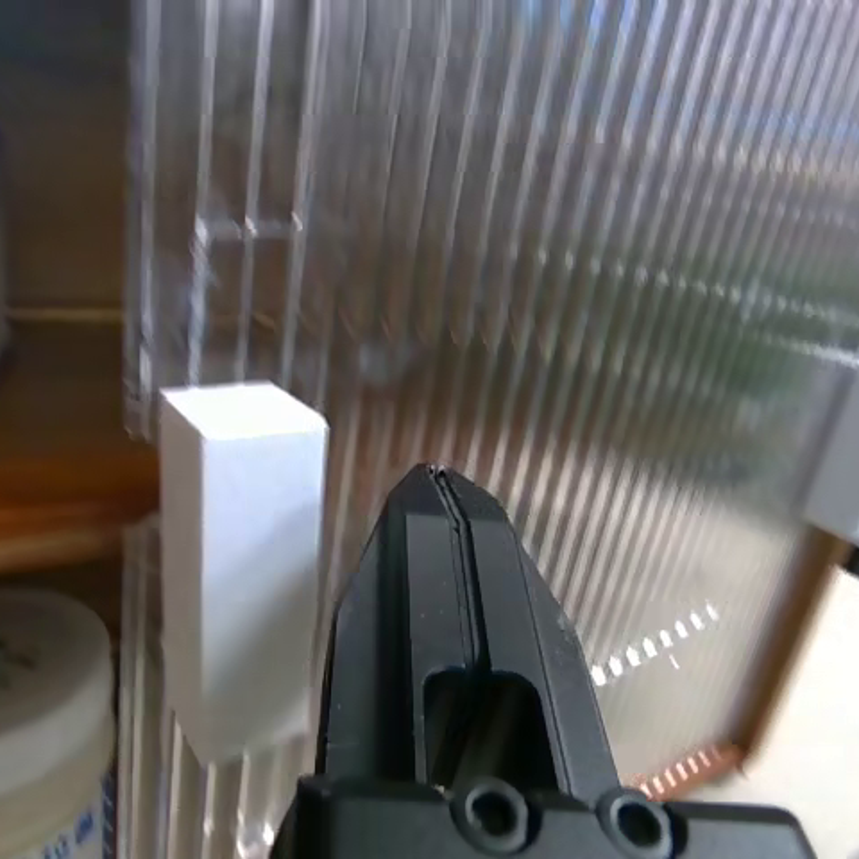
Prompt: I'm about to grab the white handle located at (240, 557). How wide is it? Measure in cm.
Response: 2.1 centimetres

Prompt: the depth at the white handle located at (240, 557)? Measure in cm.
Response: 8.7 centimetres

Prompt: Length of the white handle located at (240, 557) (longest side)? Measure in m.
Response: 0.050 metres

